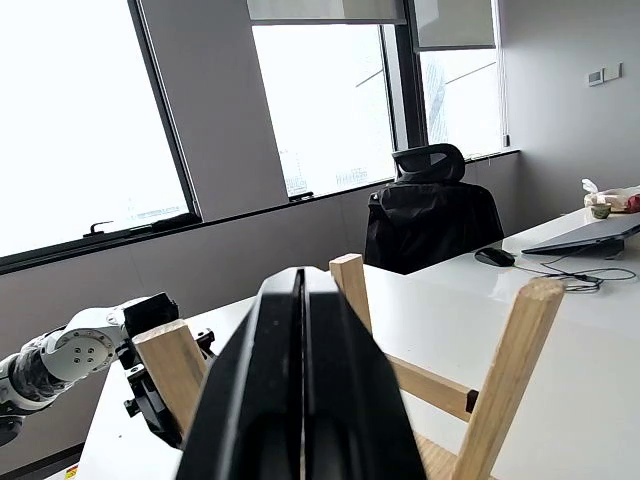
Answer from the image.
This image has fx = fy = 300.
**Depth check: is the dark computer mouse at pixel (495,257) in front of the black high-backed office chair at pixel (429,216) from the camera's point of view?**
yes

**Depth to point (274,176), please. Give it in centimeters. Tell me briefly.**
Maybe 154 cm.

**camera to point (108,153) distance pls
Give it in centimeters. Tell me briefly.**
Looks like 138 cm.

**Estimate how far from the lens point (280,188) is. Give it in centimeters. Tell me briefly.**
Its depth is about 156 cm.

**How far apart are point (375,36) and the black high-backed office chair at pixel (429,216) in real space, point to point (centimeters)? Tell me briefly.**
Estimated: 145 cm.

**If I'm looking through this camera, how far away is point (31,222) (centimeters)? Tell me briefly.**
Its depth is about 132 cm.

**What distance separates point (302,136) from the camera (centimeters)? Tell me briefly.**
171 cm or so.

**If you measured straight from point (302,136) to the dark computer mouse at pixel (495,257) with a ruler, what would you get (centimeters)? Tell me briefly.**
That's roughly 125 cm.

